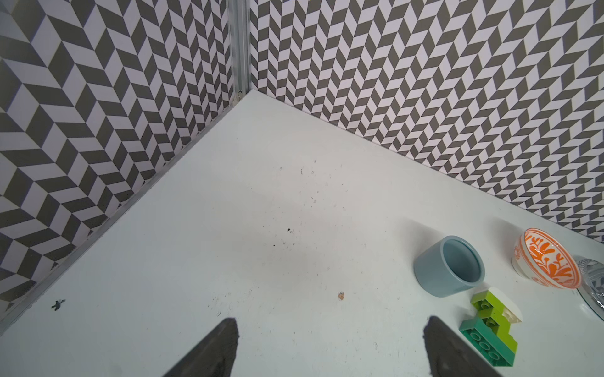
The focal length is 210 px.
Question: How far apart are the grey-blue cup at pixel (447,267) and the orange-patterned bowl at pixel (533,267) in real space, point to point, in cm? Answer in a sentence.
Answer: The vector from the grey-blue cup at pixel (447,267) to the orange-patterned bowl at pixel (533,267) has a length of 22.4 cm.

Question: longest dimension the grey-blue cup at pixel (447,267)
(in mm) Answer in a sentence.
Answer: Based on the photo, the length of the grey-blue cup at pixel (447,267) is estimated at 101 mm.

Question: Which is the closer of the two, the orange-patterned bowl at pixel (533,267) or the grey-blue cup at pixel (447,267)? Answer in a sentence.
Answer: Comparing the orange-patterned bowl at pixel (533,267) with the grey-blue cup at pixel (447,267), the nearer to the camera is the grey-blue cup.

